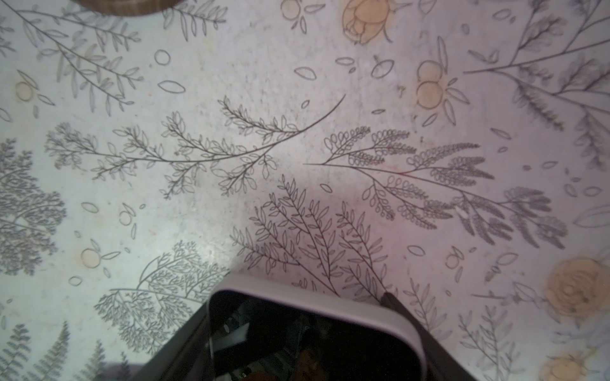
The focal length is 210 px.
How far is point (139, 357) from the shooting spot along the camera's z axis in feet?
0.341

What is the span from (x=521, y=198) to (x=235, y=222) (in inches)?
4.83

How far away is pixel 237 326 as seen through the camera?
0.274 ft

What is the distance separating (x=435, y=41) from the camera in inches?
3.32

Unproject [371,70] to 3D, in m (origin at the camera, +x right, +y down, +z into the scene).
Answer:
(0.029, -0.044, 0.086)

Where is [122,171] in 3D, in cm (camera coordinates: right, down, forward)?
(-7.9, -0.6, 9.4)

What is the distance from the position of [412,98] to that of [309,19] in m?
0.051

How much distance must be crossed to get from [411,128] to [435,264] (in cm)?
5.7

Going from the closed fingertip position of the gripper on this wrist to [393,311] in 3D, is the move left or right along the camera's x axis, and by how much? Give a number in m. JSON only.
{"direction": "right", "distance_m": 0.035}

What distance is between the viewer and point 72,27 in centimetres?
8.8

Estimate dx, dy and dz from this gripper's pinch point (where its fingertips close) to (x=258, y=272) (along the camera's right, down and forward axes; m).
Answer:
(-0.018, -0.014, 0.003)

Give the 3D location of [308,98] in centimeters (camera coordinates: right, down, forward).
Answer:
(0.3, -3.4, 8.8)

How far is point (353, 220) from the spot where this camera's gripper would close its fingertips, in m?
0.043

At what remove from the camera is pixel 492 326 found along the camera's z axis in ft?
0.319

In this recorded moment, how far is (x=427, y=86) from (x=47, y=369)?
21.6 centimetres

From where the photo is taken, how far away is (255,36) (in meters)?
0.086

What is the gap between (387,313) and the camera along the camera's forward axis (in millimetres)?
71

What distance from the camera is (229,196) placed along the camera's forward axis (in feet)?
0.308

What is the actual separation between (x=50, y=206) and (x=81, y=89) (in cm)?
5.2

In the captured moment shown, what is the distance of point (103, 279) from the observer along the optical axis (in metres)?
0.100

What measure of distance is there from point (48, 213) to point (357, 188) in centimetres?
14.0

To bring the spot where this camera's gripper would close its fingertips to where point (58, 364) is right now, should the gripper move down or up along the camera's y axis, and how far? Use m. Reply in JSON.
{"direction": "down", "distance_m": 0.032}
